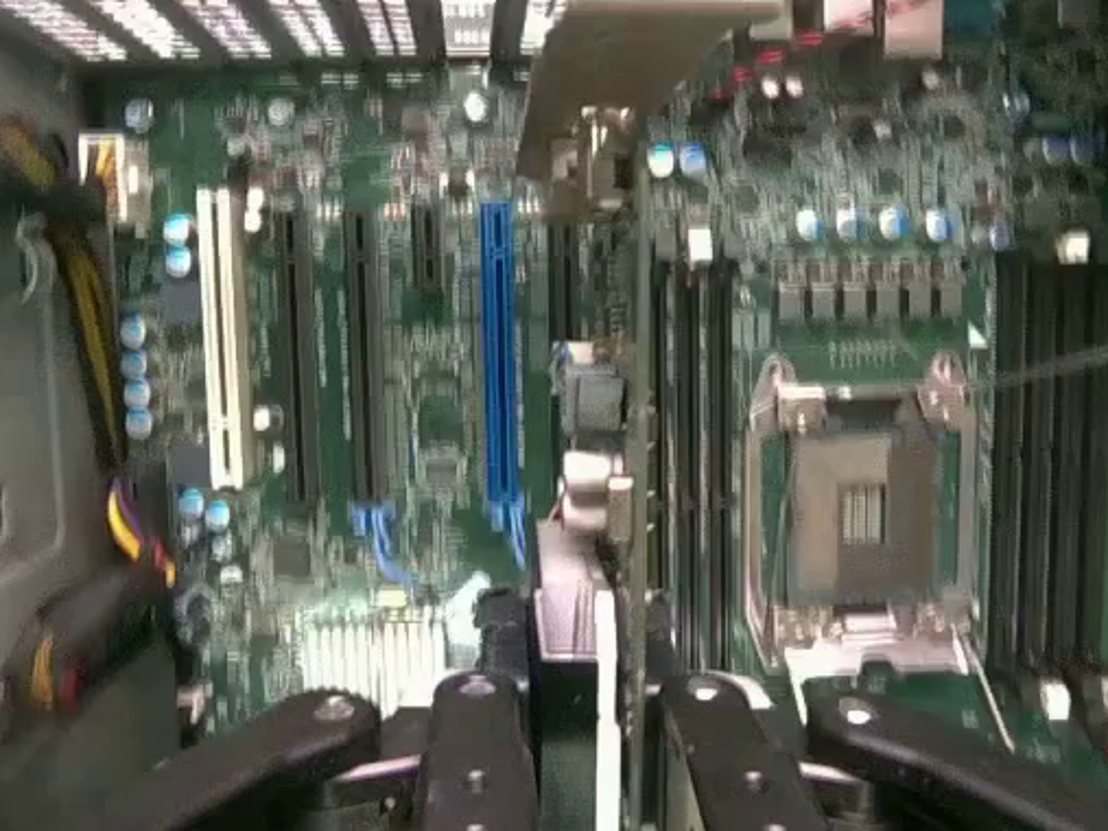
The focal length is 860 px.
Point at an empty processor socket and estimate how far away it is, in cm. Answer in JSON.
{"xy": [855, 504], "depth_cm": 27.5}
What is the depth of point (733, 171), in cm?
26.6
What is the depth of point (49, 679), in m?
0.196
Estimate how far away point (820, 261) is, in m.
0.269
